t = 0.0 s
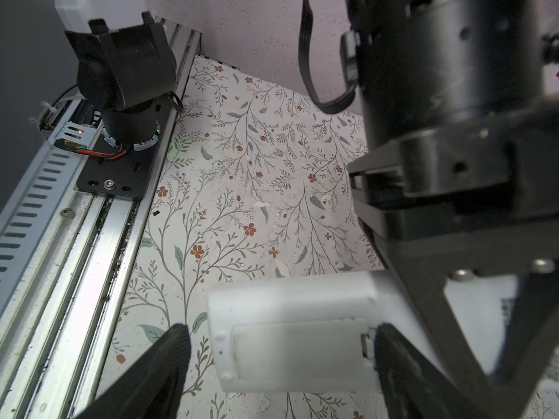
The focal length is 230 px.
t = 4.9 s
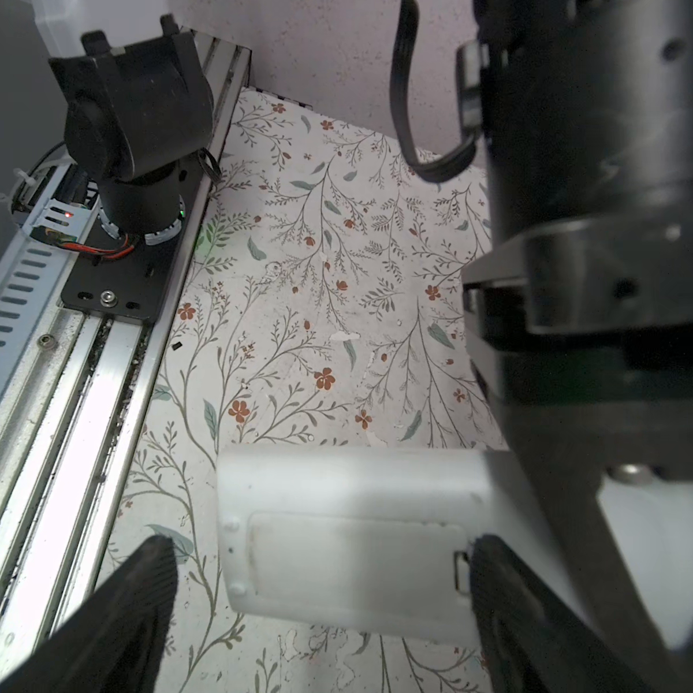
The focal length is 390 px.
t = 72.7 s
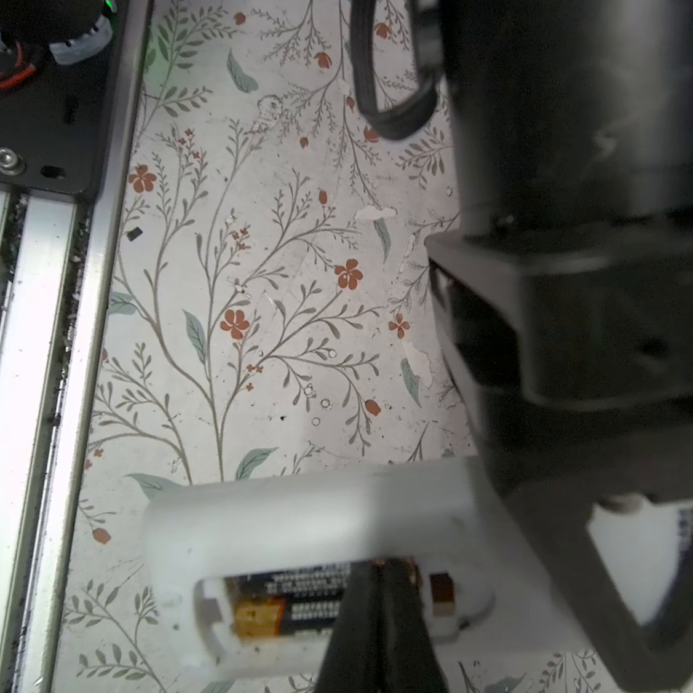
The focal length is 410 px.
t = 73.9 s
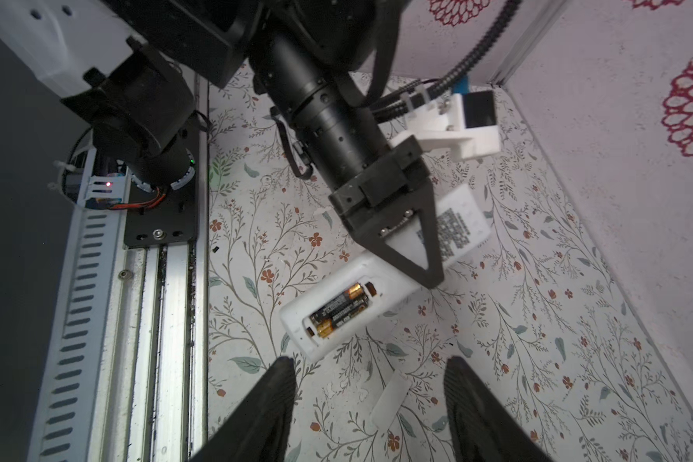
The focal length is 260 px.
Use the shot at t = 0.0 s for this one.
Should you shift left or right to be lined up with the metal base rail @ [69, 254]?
left
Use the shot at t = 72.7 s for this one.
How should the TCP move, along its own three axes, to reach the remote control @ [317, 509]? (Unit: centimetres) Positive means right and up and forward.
[-1.3, +1.5, +0.7]
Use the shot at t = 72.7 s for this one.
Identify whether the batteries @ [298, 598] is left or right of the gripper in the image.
left
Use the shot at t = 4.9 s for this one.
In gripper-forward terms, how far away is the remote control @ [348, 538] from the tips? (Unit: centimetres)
0.7
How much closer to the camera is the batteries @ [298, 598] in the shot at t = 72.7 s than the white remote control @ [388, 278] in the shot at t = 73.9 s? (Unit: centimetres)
10.5
